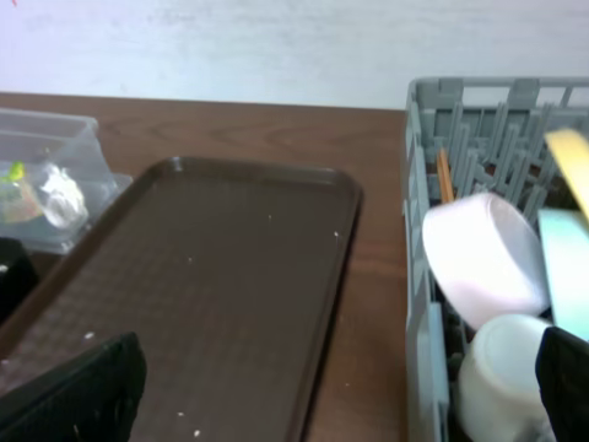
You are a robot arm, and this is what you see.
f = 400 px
Determine the left-right offset of the chopstick from the fingertips.
A: 5.3in to the left
B: 5.3in to the right
B
If the hand keeps moving straight where it points, how far until the fingertips are level with the chopstick?
A: 31.4in
B: 15.9in
B
